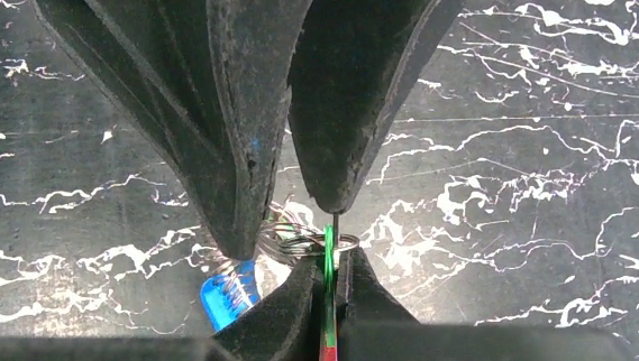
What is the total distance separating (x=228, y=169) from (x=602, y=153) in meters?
0.379

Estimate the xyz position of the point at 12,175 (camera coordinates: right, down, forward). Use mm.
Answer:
(-169, -2, 284)

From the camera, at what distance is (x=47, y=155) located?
290 millimetres

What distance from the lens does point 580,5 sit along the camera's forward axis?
1.367 ft

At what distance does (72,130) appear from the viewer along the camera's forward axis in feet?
0.971

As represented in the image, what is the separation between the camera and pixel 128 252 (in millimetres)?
289

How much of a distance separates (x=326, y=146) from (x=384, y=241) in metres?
0.197

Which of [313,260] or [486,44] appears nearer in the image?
[313,260]

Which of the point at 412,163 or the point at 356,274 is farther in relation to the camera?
the point at 412,163

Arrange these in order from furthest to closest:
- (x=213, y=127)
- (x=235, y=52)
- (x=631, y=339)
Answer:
(x=631, y=339) → (x=213, y=127) → (x=235, y=52)

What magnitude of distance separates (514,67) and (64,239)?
0.341 m

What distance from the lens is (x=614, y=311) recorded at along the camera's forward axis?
36.0 cm

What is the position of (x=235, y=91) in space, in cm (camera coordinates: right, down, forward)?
(-1.4, -1.5, 8.7)

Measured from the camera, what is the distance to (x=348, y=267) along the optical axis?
0.119 metres

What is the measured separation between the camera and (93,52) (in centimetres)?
11.4

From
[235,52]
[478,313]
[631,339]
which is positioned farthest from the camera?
[631,339]

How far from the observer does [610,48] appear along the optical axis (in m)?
0.416

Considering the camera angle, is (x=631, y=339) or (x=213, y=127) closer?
(x=213, y=127)

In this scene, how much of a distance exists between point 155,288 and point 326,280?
0.198 m

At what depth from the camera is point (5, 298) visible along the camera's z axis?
0.270 metres

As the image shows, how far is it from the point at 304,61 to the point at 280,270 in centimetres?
19.3

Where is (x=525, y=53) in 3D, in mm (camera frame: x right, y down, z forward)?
(169, -105, 390)

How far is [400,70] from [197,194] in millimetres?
61
